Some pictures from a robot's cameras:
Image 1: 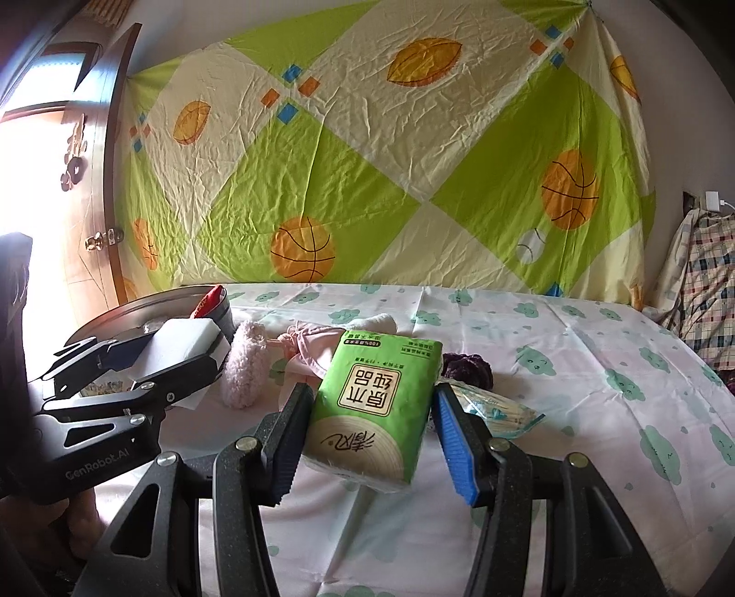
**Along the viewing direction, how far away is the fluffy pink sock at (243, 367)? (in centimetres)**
20.9

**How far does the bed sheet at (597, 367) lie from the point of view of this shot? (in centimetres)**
24.4

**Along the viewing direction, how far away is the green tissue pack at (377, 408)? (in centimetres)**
10.4

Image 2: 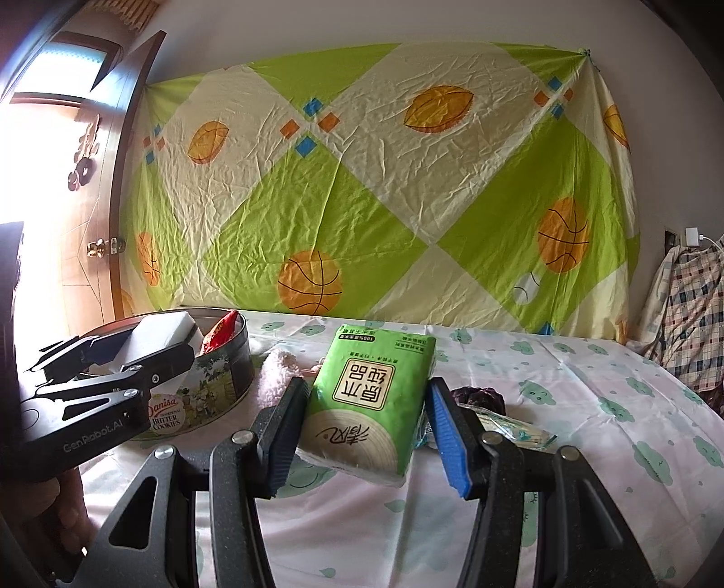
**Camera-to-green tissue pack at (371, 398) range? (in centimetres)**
10.5

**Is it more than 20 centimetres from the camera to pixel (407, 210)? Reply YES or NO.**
YES.

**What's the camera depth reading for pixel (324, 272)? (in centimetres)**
56.2

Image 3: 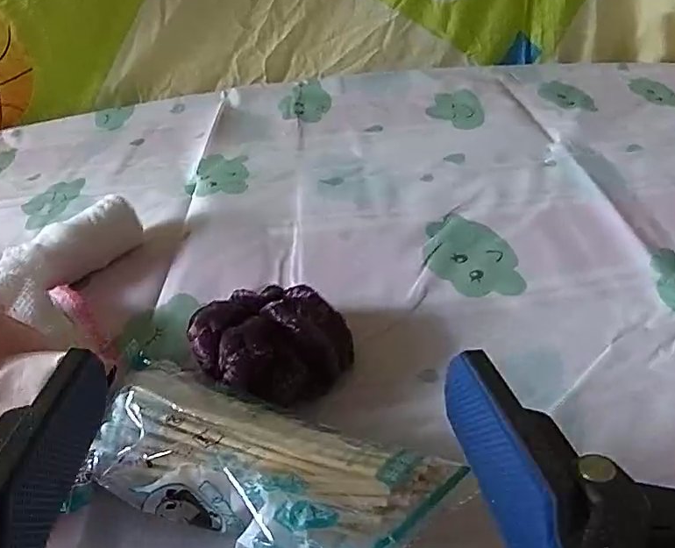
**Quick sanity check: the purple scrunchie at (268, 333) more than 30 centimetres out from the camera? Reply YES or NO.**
NO.

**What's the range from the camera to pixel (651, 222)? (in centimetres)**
25.4

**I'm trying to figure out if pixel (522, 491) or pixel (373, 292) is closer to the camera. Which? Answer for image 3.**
pixel (522, 491)

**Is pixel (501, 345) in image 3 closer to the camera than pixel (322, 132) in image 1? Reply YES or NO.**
YES.

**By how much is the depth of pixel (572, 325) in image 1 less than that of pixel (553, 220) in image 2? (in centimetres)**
10.0

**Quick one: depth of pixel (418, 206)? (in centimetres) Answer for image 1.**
48.0

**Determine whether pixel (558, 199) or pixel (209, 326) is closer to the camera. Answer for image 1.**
pixel (209, 326)

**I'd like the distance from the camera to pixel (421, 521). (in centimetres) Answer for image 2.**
13.6

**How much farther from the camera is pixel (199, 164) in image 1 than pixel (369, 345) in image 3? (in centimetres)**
29.6

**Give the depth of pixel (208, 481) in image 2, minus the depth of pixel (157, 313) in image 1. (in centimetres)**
-32.4

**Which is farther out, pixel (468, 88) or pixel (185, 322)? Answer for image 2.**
pixel (468, 88)

